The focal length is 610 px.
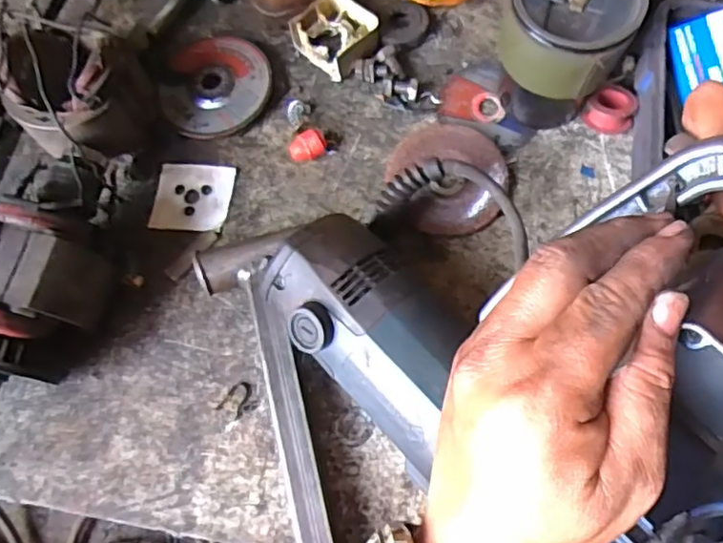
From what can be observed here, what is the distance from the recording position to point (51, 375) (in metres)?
0.40

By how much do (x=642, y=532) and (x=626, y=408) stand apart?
0.09 meters

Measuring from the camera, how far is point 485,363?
0.21 m

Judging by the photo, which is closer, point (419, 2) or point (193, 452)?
point (193, 452)

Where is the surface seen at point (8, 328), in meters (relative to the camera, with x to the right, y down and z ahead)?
(-0.206, 0.034, 0.374)

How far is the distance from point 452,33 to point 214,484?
394 mm

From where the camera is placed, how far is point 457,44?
1.669 feet

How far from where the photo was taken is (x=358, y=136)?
19.21 inches

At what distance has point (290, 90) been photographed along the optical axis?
1.657ft

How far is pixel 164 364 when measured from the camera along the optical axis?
0.44 meters

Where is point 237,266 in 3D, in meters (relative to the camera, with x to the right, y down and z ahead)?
(-0.084, -0.003, 0.425)

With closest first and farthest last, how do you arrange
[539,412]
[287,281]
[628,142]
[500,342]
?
[539,412] < [500,342] < [287,281] < [628,142]

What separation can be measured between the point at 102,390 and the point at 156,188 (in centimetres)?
15.8

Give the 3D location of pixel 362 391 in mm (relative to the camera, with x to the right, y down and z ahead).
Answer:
(1, 69, 350)

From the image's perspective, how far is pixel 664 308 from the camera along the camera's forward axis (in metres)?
0.20

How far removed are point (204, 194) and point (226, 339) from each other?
0.12 m

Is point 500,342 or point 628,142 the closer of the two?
point 500,342

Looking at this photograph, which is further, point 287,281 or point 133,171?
point 133,171

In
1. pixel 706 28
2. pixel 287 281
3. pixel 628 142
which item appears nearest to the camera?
pixel 287 281

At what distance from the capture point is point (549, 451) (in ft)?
0.62

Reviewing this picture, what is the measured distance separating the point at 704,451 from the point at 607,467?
0.16 m

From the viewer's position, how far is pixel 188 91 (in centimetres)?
50.5

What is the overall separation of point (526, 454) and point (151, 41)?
0.46 metres
